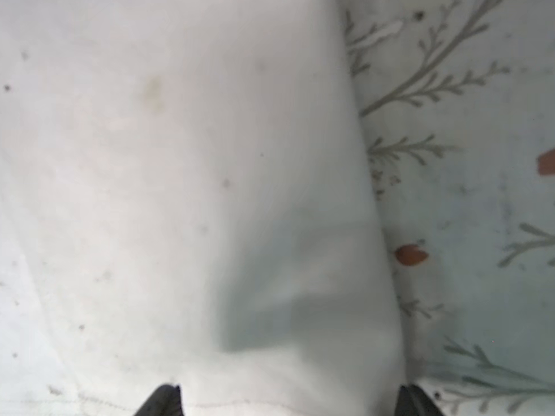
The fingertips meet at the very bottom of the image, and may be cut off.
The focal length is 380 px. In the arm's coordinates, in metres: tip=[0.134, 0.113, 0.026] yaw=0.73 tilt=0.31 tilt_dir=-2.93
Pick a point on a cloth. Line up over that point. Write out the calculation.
Cloth: pixel (66, 45)
Going straight down, the gripper lands at: (298, 368)
Offset right in the image ~ -0.056 m
Offset up in the image ~ 0.080 m
Image right, in the arm's axes = (cos(yaw), sin(yaw)) = (cos(0.73), sin(0.73)) = (0.745, 0.667)
Image up, in the arm's axes = (-sin(yaw), cos(yaw)) = (-0.667, 0.745)
Move = offset right * image right + offset up * image up = -0.056 * (0.745, 0.667) + 0.080 * (-0.667, 0.745) = (-0.095, 0.022) m
Target = tip + move = (0.134, 0.113) + (-0.095, 0.022) = (0.039, 0.135) m
Length of the move = sqrt((-0.095)**2 + 0.022**2) = 0.098 m
Lined up already (within 0.02 m)? 0.098 >= 0.02, so no
